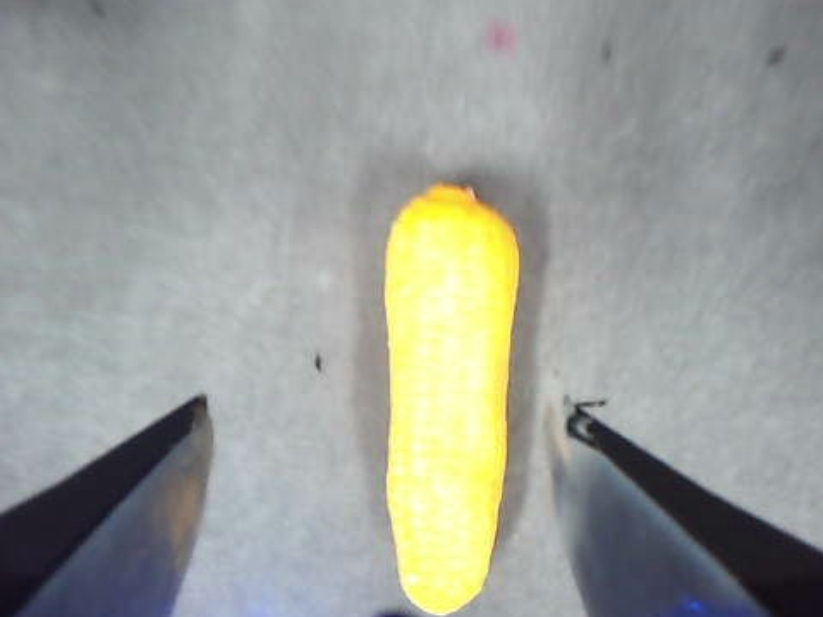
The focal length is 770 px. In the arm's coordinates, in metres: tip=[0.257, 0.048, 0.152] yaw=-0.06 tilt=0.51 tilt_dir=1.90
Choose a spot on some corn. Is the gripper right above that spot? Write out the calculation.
Corn: at (451, 392)
Spot straight below the gripper: (453, 386)
Error right in the picture: about -0.001 m
Error up in the picture: about -0.001 m
Picture right, in the arm's axes = (cos(yaw), sin(yaw)) = (cos(-0.06), sin(-0.06)) = (0.998, -0.060)
Picture up, in the arm's axes = (-sin(yaw), cos(yaw)) = (0.060, 0.998)
Move = error right * picture right + error up * picture up = -0.001 * (0.998, -0.060) + (-0.001) * (0.060, 0.998) = (-0.001, -0.001) m
Goal = tip + move = (0.257, 0.048) + (-0.001, -0.001) = (0.256, 0.047) m
Length of the move = sqrt((-0.001)^2 + (-0.001)^2) = 0.001 m
Lined up (within 0.02 m)? 0.001 < 0.02, so yes
